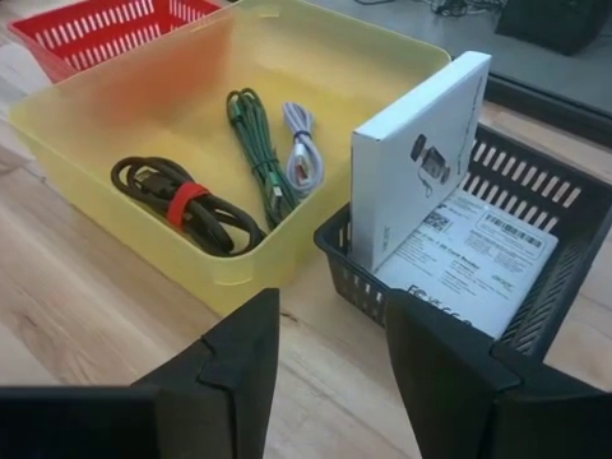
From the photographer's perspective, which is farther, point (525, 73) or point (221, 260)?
point (525, 73)

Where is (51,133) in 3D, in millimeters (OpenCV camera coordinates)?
(-165, -62, 262)

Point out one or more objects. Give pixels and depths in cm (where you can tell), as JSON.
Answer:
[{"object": "green cable", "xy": [255, 152]}, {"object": "black basket", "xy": [580, 218], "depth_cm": 25.6}, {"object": "white cable", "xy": [300, 152]}, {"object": "red basket", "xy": [110, 26], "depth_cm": 38.4}, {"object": "black-and-red cable", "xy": [185, 203]}, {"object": "yellow bin", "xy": [89, 140], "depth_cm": 29.1}]

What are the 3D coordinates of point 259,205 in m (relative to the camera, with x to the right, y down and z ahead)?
(-0.033, -0.016, 0.291)

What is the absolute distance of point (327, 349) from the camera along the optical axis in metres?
0.226

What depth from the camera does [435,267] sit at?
24.4 centimetres

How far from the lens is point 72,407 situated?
0.114 feet

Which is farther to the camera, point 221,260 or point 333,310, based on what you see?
point 333,310

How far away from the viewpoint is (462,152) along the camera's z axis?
26.7 cm

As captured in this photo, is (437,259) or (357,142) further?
(437,259)

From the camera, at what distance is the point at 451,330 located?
8.0 cm

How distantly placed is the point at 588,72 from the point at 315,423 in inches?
107.29

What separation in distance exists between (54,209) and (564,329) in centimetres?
33.4

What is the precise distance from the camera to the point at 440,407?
0.076 metres

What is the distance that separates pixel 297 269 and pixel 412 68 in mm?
200

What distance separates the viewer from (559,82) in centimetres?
217.0

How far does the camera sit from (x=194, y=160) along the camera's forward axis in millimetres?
318

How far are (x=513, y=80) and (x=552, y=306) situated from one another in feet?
0.893
